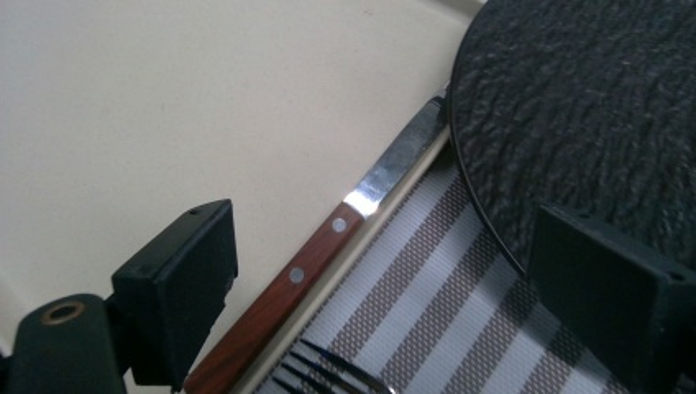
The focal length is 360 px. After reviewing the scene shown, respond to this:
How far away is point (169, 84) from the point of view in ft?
0.651

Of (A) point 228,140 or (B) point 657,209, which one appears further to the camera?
(A) point 228,140

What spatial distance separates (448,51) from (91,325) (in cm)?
19.0

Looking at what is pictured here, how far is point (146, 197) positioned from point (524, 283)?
180 mm

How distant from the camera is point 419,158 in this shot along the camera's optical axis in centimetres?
16.3

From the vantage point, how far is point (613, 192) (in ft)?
0.475

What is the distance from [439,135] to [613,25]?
98mm

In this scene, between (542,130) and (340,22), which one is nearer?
(542,130)

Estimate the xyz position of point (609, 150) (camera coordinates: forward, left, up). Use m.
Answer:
(0.151, -0.113, 0.020)

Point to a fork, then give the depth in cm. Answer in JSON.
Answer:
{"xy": [325, 373], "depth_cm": 14.3}

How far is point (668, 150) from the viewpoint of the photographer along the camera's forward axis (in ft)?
0.493

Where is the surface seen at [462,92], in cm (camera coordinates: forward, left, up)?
(15.2, -4.9, 4.5)

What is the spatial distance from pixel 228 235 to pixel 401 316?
3.41 inches

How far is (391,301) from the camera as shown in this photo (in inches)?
5.92

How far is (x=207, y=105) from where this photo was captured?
191 mm

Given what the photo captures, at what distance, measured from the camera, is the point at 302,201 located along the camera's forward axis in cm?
16.8

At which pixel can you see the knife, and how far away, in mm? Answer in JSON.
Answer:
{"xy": [329, 247], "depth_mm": 148}

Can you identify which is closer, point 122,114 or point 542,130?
point 542,130

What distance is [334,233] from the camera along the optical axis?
15.0cm
